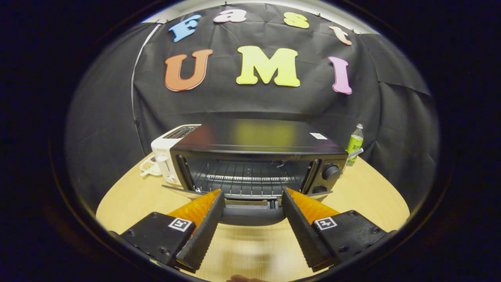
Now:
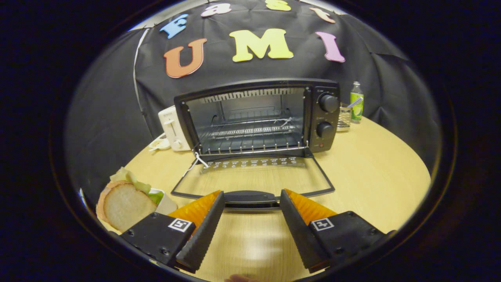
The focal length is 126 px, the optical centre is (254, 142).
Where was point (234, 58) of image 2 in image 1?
[237, 80]
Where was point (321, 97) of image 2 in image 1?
[326, 169]
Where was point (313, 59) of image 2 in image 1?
[320, 90]
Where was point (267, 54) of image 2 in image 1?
[274, 79]
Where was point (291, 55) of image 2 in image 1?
[298, 83]
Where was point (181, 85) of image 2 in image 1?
[178, 100]
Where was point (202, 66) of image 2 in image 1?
[202, 83]
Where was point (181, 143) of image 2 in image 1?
[174, 179]
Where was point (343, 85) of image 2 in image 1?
[343, 119]
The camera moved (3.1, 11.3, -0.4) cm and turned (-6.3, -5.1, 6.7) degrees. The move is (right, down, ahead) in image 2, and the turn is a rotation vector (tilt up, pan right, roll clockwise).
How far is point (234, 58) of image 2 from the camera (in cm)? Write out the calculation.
Same point in image 1: (237, 80)
Lens distortion: too large to triangulate
Depth ≈ 54.8 cm
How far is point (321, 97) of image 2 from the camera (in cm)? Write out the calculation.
Same point in image 1: (326, 169)
Lens distortion: too large to triangulate
Depth ≈ 19.4 cm
